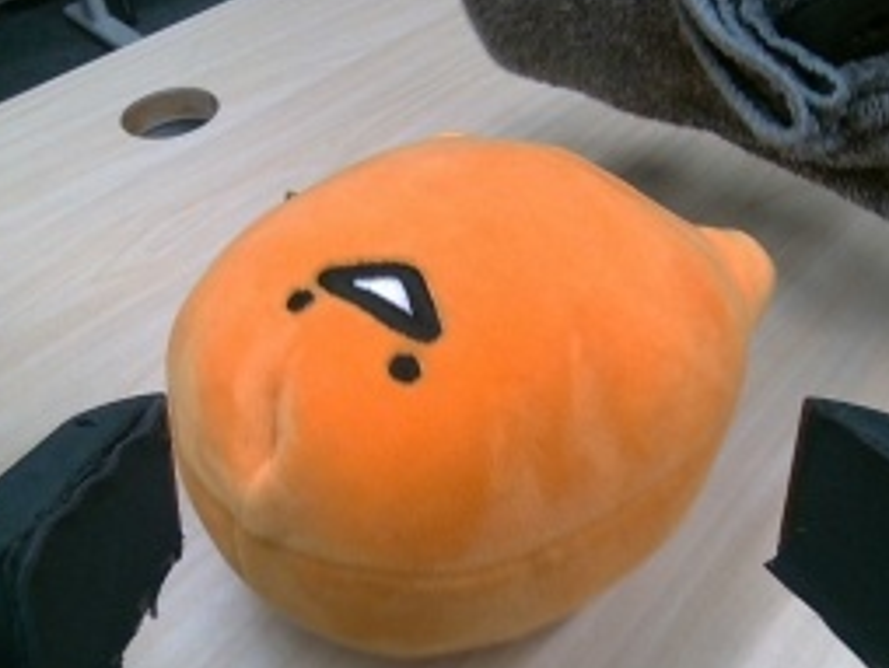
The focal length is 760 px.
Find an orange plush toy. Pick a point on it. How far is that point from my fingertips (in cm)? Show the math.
Where the fingertips would meet: at (477, 449), depth: about 11.4 cm
Orange plush toy: at (456, 354), depth: about 14.5 cm
Ahead = object depth - fingertip depth = 14.5 - 11.4 = 3.1 cm
Right of the fingertips: about -0.1 cm
Down from the fingertips: about -1.6 cm
Total distance = sqrt(ahead^2 + right^2 + down^2) = sqrt(3.1^2 + (-0.1)^2 + (-1.6)^2) = 3.5 cm
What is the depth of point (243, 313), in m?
0.157
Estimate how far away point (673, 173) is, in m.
0.332
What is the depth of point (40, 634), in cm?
6.8
